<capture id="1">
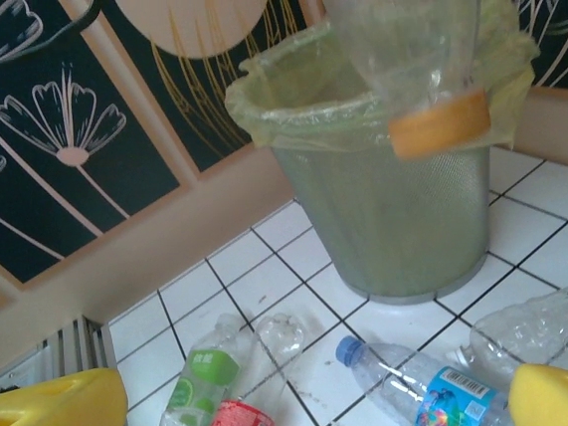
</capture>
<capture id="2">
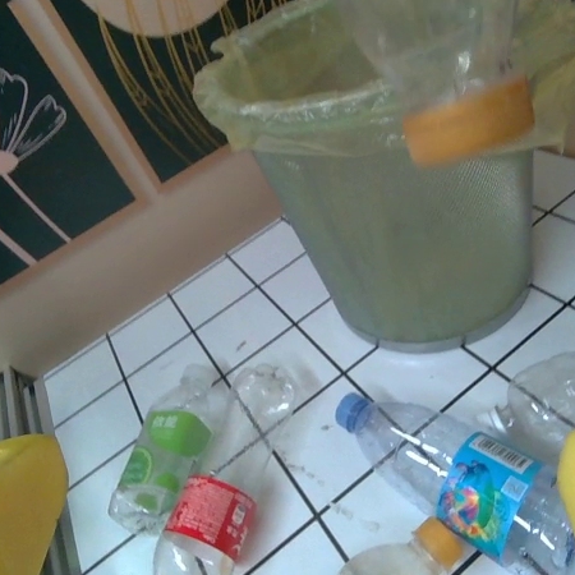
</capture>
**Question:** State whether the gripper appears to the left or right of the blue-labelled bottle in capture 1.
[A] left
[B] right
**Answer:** [A]

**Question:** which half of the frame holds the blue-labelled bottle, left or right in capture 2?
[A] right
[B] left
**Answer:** [A]

